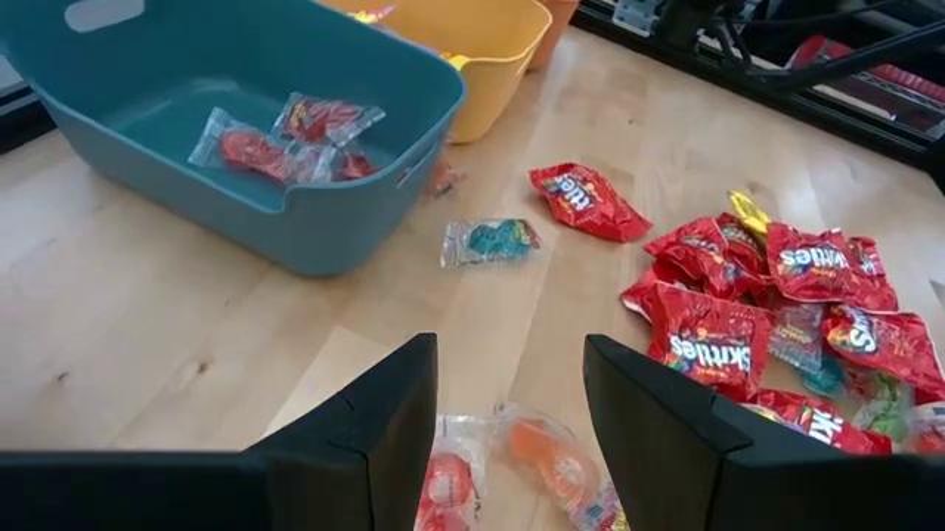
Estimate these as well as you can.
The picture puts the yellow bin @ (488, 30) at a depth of 41.9 centimetres.
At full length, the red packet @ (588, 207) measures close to 7.7 centimetres.
